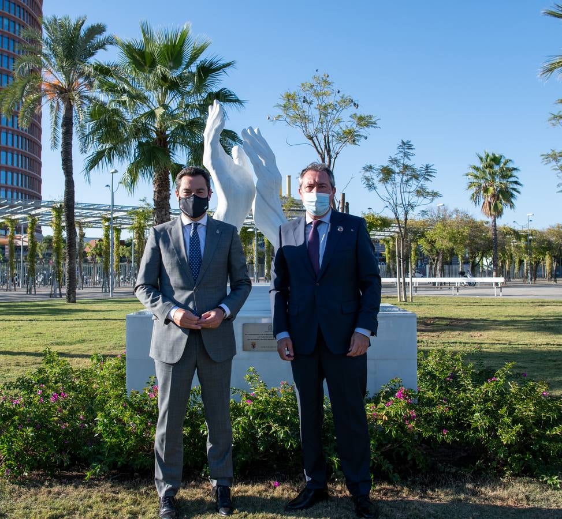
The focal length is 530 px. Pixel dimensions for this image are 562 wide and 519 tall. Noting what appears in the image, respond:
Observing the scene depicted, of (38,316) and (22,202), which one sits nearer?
(38,316)

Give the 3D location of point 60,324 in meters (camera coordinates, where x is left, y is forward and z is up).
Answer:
(5.52, 13.25, -1.63)

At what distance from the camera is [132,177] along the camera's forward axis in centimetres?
1363

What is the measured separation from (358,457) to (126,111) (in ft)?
40.6

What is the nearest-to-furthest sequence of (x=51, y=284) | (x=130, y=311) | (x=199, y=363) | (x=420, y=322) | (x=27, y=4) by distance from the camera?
(x=199, y=363)
(x=420, y=322)
(x=130, y=311)
(x=51, y=284)
(x=27, y=4)

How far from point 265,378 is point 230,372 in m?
1.76

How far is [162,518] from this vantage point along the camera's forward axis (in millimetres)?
3062

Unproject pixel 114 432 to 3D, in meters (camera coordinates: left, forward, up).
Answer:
(1.19, 3.78, -1.24)

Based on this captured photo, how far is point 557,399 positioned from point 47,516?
408cm

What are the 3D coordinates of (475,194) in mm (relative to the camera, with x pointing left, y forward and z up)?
(-12584, 34250, 4251)

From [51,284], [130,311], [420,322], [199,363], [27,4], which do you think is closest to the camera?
[199,363]

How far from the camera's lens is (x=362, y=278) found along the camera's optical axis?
320cm

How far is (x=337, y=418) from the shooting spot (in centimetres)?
322

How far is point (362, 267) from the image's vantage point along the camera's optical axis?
3191mm

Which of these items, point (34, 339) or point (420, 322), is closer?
point (34, 339)

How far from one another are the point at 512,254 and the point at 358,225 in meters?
58.6

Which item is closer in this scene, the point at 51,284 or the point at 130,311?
the point at 130,311

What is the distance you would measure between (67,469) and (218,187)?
3.15m

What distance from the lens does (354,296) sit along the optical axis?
10.5 feet

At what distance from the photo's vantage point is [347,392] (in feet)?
10.3

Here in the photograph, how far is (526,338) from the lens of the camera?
10.5 meters

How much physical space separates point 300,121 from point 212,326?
12067mm

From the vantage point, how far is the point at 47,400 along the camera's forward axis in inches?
169
